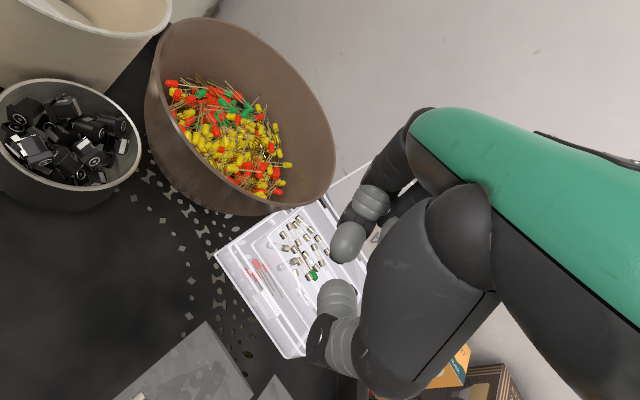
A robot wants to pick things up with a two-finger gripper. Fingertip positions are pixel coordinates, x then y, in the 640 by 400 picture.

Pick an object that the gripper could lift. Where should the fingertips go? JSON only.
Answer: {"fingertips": [[280, 268], [302, 297]]}

